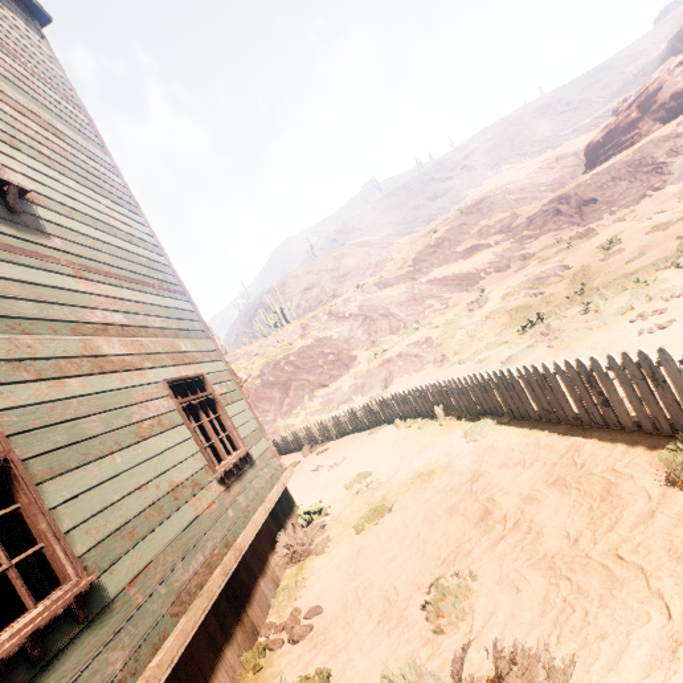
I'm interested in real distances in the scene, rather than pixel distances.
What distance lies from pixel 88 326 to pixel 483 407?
22.7 feet

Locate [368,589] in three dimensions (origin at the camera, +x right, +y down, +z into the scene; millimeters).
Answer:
(315, 2829, 4613)

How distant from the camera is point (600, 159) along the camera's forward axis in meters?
40.1

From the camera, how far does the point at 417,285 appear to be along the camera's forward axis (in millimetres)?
34580

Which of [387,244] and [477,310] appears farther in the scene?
[387,244]

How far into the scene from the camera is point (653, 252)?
642 inches

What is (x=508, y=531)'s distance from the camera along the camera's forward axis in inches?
169

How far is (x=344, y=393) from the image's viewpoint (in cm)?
2402

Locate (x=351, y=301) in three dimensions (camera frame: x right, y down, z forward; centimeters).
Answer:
(92, -328, 3604)

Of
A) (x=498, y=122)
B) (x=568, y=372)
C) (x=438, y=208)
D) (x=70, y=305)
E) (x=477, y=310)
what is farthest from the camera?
(x=498, y=122)

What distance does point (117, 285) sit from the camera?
612cm

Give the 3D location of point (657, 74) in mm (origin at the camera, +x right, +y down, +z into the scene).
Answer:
(26592, -22249, 36314)

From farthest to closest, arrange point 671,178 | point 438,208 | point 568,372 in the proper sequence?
point 438,208 > point 671,178 > point 568,372

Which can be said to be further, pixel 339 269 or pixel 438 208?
pixel 438 208

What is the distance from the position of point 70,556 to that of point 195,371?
402 centimetres

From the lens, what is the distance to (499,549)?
4.02m

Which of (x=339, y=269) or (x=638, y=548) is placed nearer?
(x=638, y=548)

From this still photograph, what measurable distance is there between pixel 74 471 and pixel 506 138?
88.0 meters

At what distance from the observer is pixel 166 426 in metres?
5.30

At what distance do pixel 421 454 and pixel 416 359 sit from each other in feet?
45.0

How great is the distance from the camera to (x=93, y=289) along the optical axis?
18.1ft

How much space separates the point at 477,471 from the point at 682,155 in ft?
124

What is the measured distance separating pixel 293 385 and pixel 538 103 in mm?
80030
